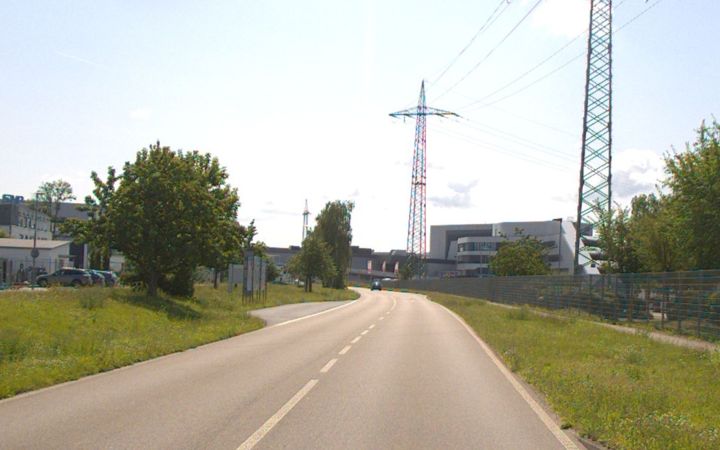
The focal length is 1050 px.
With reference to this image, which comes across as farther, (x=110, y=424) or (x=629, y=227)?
(x=629, y=227)

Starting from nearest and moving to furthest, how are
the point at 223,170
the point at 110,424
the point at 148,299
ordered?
the point at 110,424 < the point at 148,299 < the point at 223,170

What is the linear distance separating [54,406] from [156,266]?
26.3m

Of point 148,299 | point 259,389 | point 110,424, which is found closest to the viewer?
point 110,424

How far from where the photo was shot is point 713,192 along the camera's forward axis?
1438 inches

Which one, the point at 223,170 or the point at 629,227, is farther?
the point at 223,170

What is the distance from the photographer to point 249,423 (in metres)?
11.5

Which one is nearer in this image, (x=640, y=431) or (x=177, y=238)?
(x=640, y=431)

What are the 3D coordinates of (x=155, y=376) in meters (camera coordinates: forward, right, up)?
(16.90, -3.28, -2.33)

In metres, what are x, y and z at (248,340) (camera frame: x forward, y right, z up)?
(27.58, -2.92, -2.90)

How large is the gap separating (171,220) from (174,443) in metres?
29.9

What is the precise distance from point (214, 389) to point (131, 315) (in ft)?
59.7

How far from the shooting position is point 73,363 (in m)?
16.8

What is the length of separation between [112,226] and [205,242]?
11.3ft

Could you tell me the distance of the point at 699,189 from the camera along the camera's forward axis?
3704 cm

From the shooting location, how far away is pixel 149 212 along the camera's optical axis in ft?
128

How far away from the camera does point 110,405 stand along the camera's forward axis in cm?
1304

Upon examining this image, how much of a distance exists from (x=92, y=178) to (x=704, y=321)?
73.8ft

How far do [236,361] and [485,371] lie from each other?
4.93 m

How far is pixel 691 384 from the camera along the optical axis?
54.1ft

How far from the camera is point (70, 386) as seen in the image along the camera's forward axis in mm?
15239

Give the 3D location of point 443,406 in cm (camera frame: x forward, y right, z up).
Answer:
(1311, 105, -218)

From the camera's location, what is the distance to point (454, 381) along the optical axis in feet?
54.3
